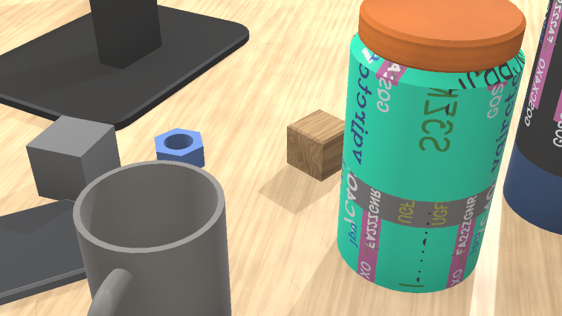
How much is the distance from the cube at (71, 156) to the jar at (426, 131)?
A: 0.127m B: 0.220m
-> B: 0.220m
Say whether the jar at (426, 131) is located less than 0.22m from the camera that shot this.
A: Yes B: No
-> B: No
Check if the monitor at (120, 63) is closer to camera than pixel (525, 151).
A: No B: Yes
-> A: No
Tell me the distance from the camera to pixel (526, 79).
A: 0.336m B: 0.567m
-> B: 0.567m
